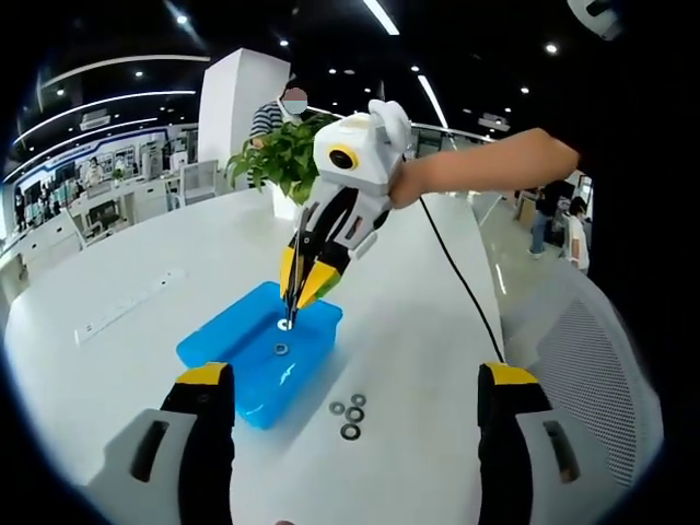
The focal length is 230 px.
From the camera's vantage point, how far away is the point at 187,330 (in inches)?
10.19

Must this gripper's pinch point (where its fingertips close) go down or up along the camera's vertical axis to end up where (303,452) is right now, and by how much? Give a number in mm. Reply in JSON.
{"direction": "down", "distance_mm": 114}

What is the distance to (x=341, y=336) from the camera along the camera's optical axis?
30.3cm

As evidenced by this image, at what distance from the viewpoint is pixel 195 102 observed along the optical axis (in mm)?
3305

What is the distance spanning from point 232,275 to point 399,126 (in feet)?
1.27

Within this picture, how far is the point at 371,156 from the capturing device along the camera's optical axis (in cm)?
17.2

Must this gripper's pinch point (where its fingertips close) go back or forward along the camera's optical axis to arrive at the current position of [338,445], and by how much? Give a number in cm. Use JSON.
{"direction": "forward", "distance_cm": 5.1}

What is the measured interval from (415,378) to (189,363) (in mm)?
252

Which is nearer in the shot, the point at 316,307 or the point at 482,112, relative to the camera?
the point at 316,307

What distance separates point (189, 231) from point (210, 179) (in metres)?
2.00

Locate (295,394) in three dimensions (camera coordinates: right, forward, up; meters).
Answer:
(-0.062, 0.212, -0.139)

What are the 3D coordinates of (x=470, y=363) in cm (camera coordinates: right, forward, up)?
(15.8, 26.4, -13.6)

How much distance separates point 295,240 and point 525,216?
561.0 cm

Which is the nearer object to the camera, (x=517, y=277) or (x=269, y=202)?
(x=269, y=202)

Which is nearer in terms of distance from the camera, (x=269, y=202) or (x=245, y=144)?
(x=245, y=144)

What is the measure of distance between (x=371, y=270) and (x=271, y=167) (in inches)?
15.32

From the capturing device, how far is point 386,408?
208 millimetres

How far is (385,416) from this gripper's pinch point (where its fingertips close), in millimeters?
133

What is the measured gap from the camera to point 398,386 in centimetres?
23.5

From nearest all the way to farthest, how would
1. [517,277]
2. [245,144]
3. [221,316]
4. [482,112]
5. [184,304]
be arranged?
[221,316] → [184,304] → [245,144] → [517,277] → [482,112]

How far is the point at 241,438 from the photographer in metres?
0.15

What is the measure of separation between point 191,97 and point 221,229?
5465mm

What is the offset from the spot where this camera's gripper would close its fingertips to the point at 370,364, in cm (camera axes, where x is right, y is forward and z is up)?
(1.6, 14.7, -6.5)

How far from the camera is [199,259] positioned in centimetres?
43.8

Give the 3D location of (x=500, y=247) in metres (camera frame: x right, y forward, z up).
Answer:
(2.322, 3.146, 0.249)

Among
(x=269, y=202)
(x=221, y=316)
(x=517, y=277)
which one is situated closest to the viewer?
(x=221, y=316)

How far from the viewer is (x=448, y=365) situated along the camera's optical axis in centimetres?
26.3
